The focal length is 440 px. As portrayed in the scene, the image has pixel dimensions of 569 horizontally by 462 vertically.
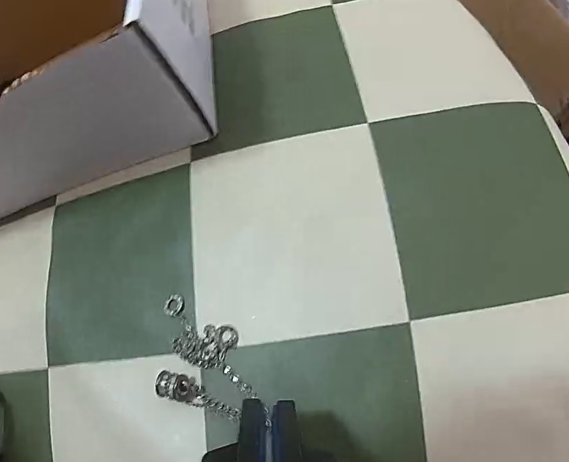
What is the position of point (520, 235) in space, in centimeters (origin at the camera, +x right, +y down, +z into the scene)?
(8.5, -0.1, 14.2)

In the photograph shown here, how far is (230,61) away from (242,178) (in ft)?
0.227

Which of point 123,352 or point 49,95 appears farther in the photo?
point 123,352

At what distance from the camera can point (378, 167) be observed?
0.164m

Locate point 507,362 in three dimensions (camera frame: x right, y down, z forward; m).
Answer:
(0.075, 0.041, 0.127)

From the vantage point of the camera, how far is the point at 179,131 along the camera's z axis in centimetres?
17.8

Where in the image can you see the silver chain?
[210, 363]

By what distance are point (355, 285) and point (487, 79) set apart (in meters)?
0.109

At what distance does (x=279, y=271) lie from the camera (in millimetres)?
158

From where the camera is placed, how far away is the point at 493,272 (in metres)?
0.140

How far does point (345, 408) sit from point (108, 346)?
0.097m

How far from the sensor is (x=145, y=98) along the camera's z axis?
0.508ft

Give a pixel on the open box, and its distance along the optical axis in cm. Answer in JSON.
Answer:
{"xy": [43, 118], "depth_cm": 14.9}

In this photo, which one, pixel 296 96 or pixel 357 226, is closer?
pixel 357 226

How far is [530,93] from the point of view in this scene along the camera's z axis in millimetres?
162

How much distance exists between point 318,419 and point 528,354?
2.98 inches

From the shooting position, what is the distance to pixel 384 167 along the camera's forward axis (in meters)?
0.163

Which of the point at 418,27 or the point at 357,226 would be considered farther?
the point at 418,27

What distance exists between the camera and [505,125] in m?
0.159
